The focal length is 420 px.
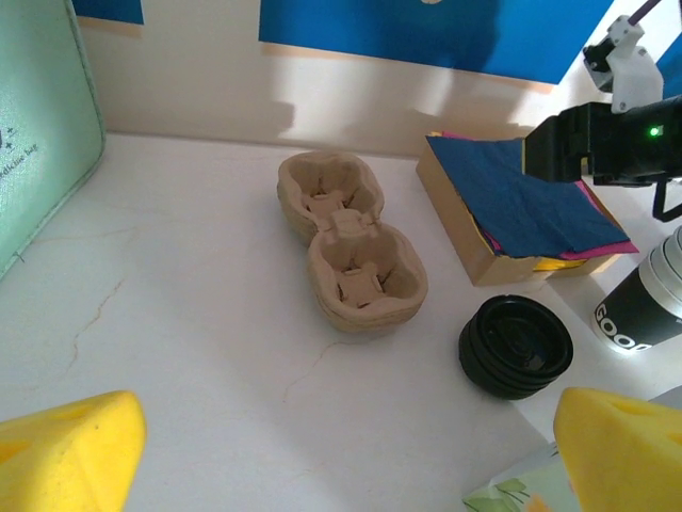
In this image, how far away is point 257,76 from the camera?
52.0 centimetres

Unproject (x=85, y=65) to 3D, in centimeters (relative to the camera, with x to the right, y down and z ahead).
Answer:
(-24.9, -18.5, 40.4)

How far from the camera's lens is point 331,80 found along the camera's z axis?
1.767ft

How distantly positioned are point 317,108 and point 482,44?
0.226m

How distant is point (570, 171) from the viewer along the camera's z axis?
1.217ft

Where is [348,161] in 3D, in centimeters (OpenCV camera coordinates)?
(0.8, -10.7, 47.7)

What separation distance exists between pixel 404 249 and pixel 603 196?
1.487ft

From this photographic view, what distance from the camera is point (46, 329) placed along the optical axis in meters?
0.359

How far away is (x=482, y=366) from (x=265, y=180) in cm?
33.1

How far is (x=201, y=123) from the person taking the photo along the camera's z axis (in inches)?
22.12

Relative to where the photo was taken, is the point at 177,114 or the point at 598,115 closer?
the point at 598,115

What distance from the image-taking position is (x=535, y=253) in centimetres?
44.3

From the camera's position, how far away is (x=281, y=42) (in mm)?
491

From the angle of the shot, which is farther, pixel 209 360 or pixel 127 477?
pixel 209 360

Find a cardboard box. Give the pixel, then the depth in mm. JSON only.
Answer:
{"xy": [470, 224], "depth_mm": 478}

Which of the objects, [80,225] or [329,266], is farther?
[80,225]

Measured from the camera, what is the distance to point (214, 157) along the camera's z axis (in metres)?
0.535

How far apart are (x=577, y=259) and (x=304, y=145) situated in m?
0.388

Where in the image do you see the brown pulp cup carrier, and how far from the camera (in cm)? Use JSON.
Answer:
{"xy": [346, 240], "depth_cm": 41.1}
